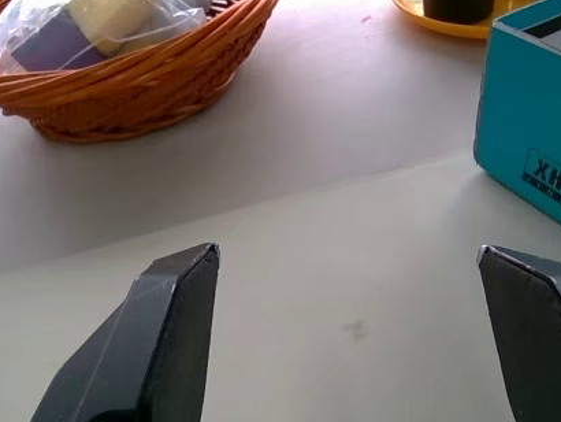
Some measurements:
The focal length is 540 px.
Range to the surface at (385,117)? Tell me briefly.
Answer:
0.358 m, roughly.
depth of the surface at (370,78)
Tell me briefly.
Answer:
Roughly 0.401 m.
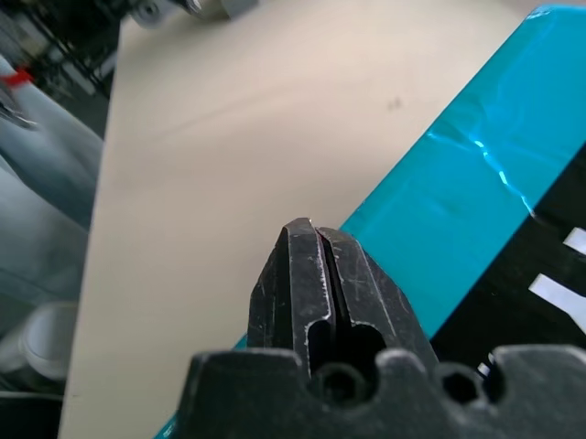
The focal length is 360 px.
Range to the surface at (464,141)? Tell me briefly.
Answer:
0.105 m, roughly.
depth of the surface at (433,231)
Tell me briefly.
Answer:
Roughly 0.098 m.
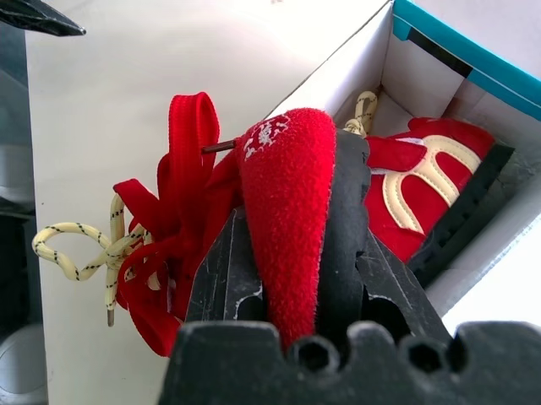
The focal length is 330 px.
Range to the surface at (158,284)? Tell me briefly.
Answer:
0.139 m, roughly.
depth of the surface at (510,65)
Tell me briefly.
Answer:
Roughly 0.153 m.
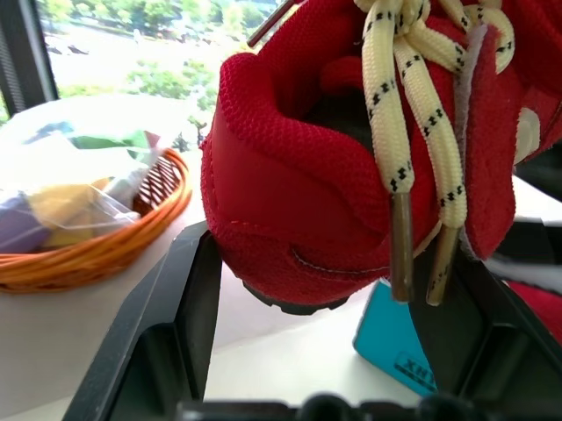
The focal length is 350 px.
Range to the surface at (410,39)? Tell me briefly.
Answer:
0.065 m, roughly.
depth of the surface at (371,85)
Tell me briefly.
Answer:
Roughly 0.061 m.
